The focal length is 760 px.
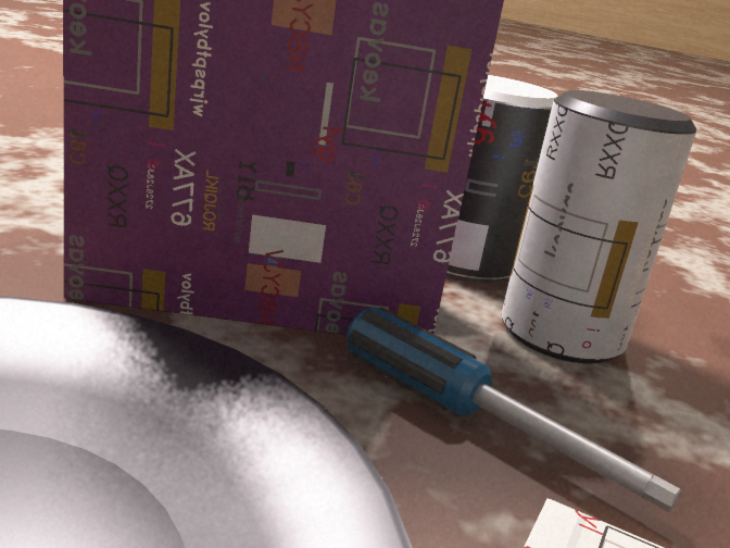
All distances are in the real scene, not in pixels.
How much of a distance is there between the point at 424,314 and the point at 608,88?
1244mm

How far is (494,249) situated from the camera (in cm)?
43.5

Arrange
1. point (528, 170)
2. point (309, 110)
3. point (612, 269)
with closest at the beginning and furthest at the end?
1. point (309, 110)
2. point (612, 269)
3. point (528, 170)

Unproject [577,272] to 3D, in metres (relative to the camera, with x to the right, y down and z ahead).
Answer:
(0.099, -0.001, 0.350)

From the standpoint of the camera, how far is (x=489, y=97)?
1.321ft

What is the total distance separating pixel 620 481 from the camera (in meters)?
0.266

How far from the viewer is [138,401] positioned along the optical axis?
26.8 cm

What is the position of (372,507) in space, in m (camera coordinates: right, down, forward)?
(0.002, 0.067, 0.218)

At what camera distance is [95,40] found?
0.308m

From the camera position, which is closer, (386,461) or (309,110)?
(386,461)

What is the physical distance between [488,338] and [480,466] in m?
0.108

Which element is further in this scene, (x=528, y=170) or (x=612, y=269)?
(x=528, y=170)

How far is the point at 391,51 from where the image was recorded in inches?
12.18

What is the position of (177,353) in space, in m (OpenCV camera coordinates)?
(-0.069, 0.029, 0.283)

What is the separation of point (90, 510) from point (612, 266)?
0.239 m

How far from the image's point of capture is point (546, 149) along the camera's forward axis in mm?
354

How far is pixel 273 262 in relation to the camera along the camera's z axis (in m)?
0.346

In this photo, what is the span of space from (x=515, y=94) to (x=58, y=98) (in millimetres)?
464

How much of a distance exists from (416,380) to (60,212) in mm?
253

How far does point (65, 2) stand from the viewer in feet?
0.992

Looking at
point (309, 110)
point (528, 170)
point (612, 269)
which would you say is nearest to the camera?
point (309, 110)

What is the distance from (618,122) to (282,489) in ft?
0.681
